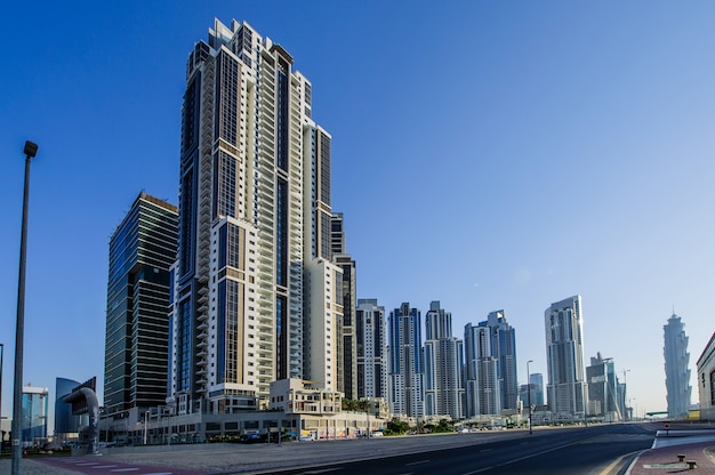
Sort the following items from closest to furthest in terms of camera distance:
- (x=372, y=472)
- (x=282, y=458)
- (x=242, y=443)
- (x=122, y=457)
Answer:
(x=372, y=472), (x=282, y=458), (x=122, y=457), (x=242, y=443)

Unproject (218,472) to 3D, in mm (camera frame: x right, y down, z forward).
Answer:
(-6142, 10389, 27094)

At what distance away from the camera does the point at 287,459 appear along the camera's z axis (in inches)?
1334

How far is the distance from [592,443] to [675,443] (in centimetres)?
775

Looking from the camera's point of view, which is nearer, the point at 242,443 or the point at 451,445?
the point at 451,445

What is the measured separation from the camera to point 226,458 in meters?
37.9

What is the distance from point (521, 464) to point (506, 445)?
2280 cm

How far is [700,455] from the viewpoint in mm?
30172

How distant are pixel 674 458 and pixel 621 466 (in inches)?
160

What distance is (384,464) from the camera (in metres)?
31.3

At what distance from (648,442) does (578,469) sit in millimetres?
27811

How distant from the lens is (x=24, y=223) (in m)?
18.3

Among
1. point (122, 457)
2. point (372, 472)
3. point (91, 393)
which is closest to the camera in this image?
point (372, 472)

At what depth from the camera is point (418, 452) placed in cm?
4250

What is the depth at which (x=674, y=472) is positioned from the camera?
21656 millimetres

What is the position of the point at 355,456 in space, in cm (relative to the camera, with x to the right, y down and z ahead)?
(-10, 1322, 3700)

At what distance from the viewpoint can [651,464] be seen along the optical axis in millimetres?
26047

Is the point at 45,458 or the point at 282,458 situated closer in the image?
the point at 282,458

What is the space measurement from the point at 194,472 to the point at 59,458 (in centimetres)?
2986

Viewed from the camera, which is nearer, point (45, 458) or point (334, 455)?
point (334, 455)

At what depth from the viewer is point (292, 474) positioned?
25.9m

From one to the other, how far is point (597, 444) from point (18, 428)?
43856 mm

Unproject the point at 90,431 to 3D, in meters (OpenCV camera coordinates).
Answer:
(-22.87, 16.60, 52.50)
